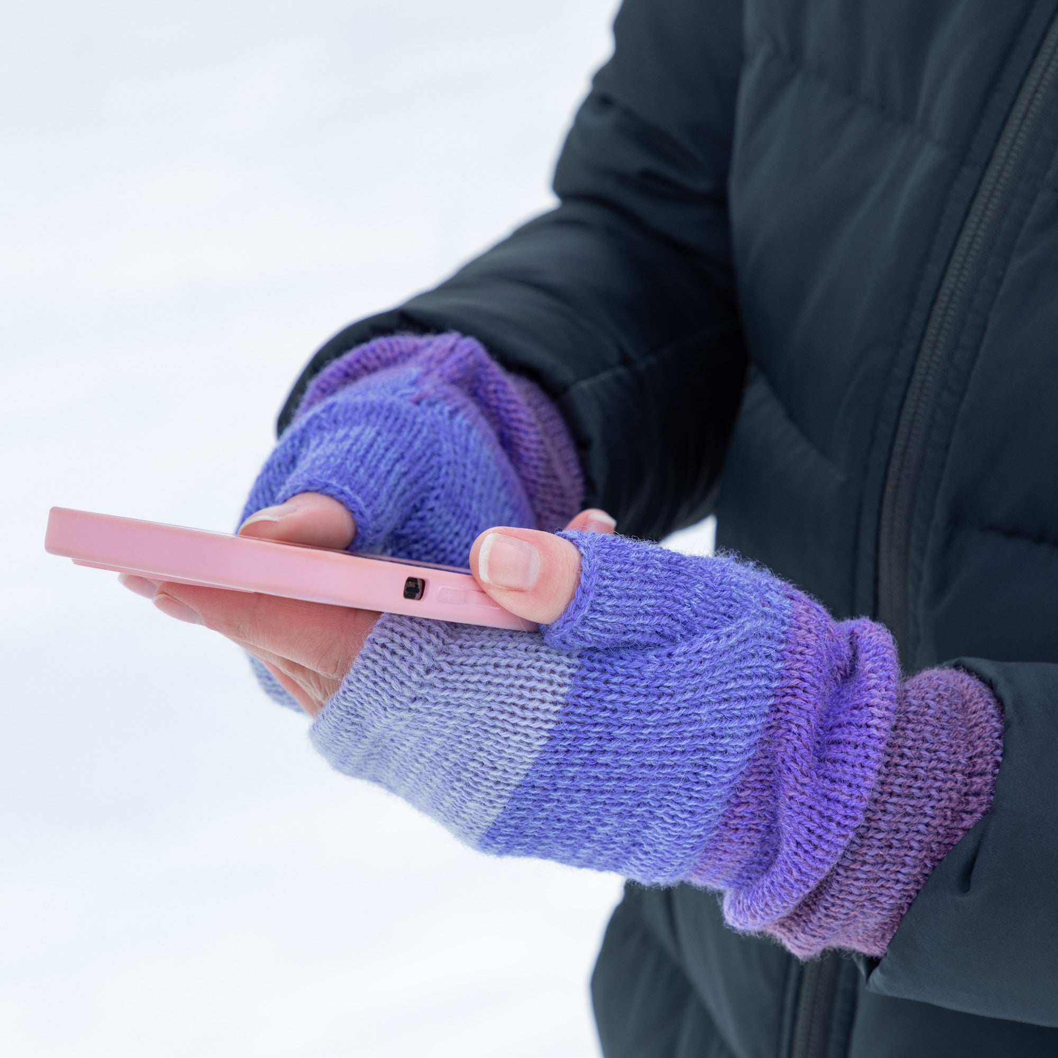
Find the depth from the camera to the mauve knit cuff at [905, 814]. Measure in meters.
It's 0.490 m away.
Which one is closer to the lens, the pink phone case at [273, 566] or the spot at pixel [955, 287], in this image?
The pink phone case at [273, 566].
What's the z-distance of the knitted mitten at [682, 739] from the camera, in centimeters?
I'd say 48.9 cm.
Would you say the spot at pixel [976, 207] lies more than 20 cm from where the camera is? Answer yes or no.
yes
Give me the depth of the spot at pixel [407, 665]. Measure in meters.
0.488 m from the camera.
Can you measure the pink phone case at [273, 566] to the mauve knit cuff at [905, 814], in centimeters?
I get 20.2 cm.
